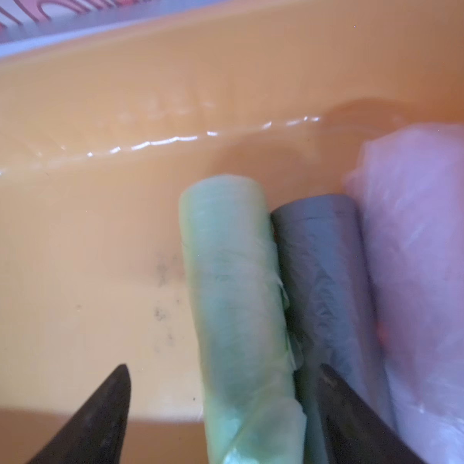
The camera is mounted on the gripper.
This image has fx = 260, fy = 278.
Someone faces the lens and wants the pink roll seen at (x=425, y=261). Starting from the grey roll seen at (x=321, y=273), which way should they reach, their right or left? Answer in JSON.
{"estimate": "left"}
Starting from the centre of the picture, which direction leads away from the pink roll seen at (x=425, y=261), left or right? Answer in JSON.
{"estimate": "left"}
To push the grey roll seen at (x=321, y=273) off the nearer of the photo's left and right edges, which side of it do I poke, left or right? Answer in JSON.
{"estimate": "left"}
